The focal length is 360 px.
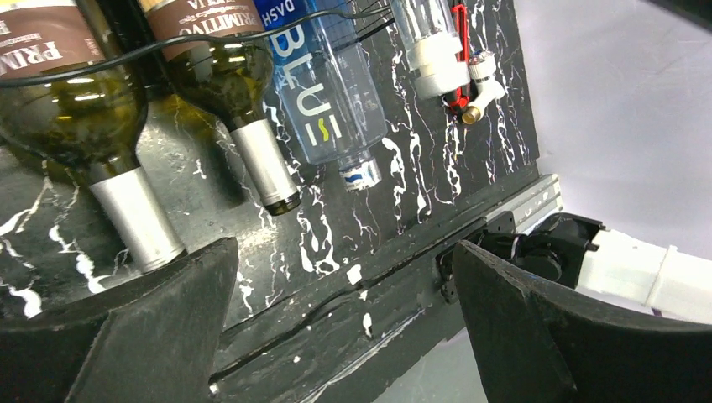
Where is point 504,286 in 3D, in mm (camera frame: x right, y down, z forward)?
(44, 23, 102)

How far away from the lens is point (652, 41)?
52.5cm

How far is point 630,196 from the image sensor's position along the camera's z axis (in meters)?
0.62

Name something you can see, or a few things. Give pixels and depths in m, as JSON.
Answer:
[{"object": "blue bottle", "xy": [319, 92], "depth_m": 0.280}]

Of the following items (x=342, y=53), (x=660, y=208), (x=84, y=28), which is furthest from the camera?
(x=660, y=208)

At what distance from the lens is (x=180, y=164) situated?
279 millimetres

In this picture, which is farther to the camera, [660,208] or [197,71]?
[660,208]

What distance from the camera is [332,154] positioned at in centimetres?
29.7

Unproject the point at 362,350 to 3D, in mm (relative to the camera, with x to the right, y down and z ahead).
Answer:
(14, 158, 392)

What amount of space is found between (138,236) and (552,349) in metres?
0.21

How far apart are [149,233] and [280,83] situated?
0.508ft

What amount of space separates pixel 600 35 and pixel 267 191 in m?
0.60

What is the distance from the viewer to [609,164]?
2.039 feet

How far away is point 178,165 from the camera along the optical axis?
27.8cm

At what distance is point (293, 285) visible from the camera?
340 mm

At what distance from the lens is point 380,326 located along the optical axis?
0.41 metres

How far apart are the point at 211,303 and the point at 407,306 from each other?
34.9 centimetres
